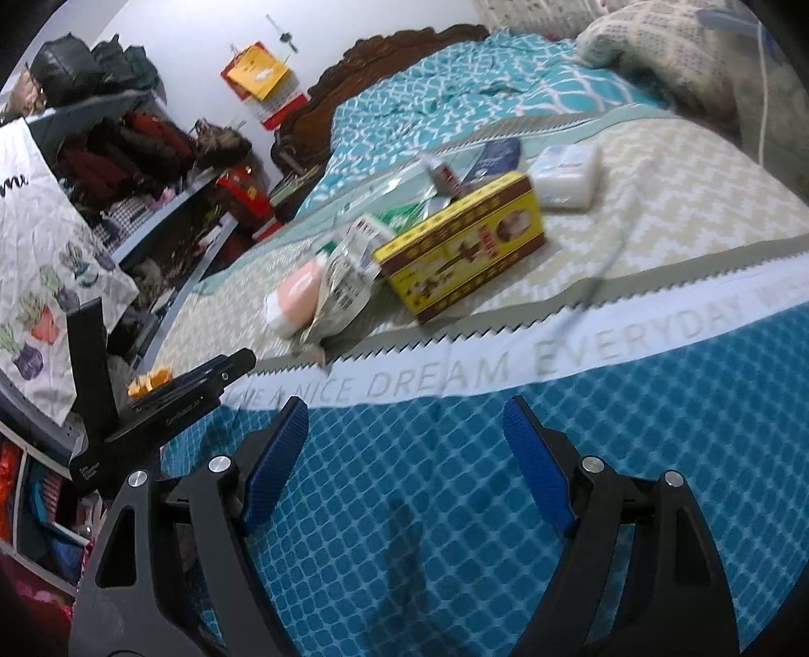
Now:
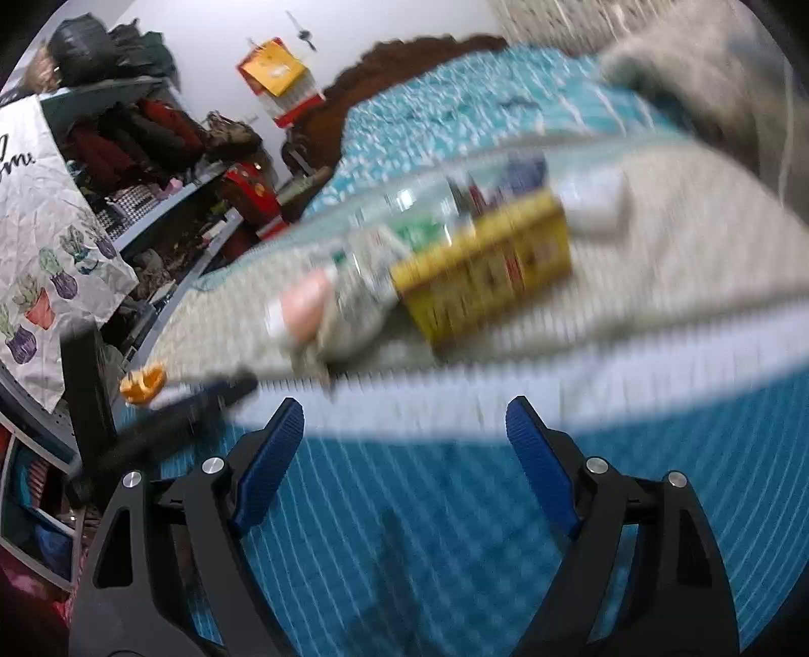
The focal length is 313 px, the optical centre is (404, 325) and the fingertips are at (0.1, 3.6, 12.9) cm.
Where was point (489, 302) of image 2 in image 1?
[468, 275]
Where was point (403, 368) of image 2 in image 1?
[391, 342]
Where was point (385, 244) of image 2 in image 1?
[371, 232]
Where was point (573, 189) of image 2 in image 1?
[545, 165]
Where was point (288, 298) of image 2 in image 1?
[284, 290]
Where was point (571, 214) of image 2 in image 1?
[543, 187]
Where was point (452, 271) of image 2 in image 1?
[430, 249]
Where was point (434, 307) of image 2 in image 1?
[416, 284]
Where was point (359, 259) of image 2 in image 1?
[348, 248]
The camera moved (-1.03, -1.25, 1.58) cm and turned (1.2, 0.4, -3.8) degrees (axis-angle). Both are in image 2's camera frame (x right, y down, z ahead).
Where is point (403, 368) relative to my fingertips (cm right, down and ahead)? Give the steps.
In image 1: (391, 342)
Lens distortion: small
With the camera's turn undone = (391, 342) rotated by (-1.2, -0.4, 3.8) degrees = (387, 348)
Parallax in y = 348 − 368 = -20 px
Pixels from centre = 348 − 325 = 23 px
Depth = (focal length × move down − pixels from centre × move ahead) / parallax = (313 × (-1.25) − 23 × 1.58) / (-20) = (-391.25 − 36.34) / (-20) = -427.59 / (-20) = 21.4 cm
Right of the camera = (x − centre x) × depth / focal length = (403 − 404) × 21.4 / 313 = -0.1 cm
Down from the camera = (y − centre y) × depth / focal length = (368 − 325) × 21.4 / 313 = 2.9 cm
Offset = (right, down, depth) − fingertips = (-0.1, 2.9, 21.4) − (0.1, 3.6, 12.9) = (-0.2, -0.7, 8.5) cm
Is that point where the fingertips would close? no
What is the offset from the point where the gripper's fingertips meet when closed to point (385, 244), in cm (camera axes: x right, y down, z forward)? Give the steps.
In image 1: (371, 232)
Lens distortion: too large to triangulate
Depth ≈ 22.9 cm
Right of the camera ≈ -1.4 cm
Down from the camera ≈ -6.1 cm
Offset = (right, down, depth) − fingertips = (-1.4, -6.1, 22.9) − (0.1, 3.6, 12.9) = (-1.5, -9.7, 10.0) cm
Is that point where the fingertips would close? no
